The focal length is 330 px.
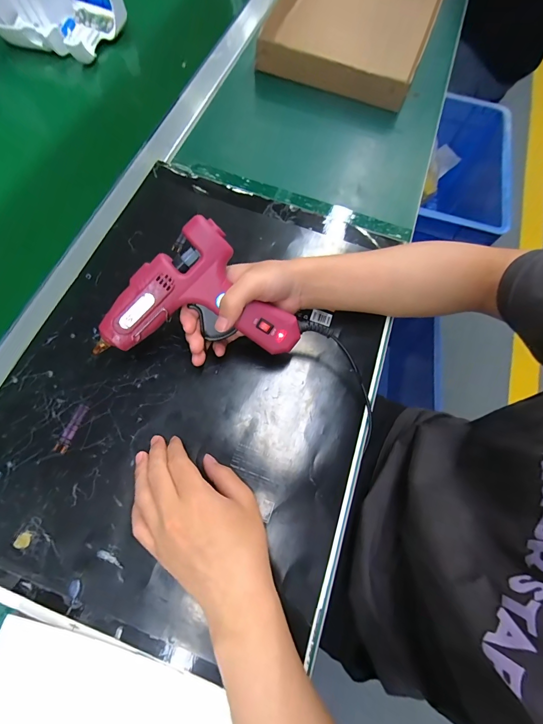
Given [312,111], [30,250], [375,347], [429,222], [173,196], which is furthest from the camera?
[30,250]

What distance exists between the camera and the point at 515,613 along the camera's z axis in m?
0.219

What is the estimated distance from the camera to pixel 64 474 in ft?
0.995

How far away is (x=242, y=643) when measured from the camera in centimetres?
23.1

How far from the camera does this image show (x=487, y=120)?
829 millimetres

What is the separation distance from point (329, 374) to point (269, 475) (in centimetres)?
12.3

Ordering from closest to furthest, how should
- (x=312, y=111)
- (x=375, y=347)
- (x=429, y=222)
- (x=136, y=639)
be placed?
(x=136, y=639) → (x=375, y=347) → (x=312, y=111) → (x=429, y=222)

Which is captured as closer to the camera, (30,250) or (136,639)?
(136,639)

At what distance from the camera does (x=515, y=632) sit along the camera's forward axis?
213 mm

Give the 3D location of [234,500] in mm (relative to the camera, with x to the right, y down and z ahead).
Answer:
(-31, 113, 276)

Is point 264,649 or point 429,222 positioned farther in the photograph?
point 429,222

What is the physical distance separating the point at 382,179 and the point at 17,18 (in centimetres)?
64.4

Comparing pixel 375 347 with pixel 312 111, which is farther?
pixel 312 111

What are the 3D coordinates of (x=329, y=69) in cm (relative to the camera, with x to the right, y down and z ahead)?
(8.6, -44.1, 48.1)

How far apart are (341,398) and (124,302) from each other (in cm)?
23.5

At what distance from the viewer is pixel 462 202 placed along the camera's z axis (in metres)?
1.008

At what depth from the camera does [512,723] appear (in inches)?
8.25

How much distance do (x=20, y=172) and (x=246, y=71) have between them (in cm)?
77.0

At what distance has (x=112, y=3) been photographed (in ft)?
1.617

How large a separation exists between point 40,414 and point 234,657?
26.6 centimetres

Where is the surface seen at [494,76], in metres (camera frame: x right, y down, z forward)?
(0.639, -0.821, 0.942)

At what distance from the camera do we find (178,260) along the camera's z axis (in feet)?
0.958

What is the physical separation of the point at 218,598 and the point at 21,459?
22.1cm
